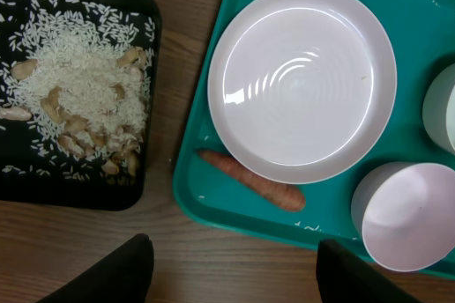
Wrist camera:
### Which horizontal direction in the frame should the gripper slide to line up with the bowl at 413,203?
Right

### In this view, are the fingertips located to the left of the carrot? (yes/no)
Yes

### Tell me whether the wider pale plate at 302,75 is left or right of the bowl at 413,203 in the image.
Left

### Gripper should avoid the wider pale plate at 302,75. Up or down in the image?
Down

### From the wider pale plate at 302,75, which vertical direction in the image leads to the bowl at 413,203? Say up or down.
Down

